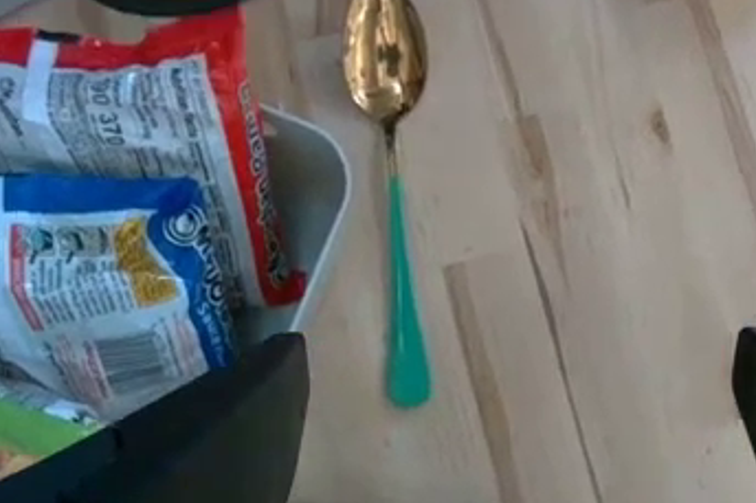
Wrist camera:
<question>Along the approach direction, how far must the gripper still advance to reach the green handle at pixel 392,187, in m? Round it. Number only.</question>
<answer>0.24</answer>
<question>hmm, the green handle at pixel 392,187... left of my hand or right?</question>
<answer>left</answer>
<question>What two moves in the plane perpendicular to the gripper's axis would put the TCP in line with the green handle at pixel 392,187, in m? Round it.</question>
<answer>0.05 left and 0.04 down</answer>
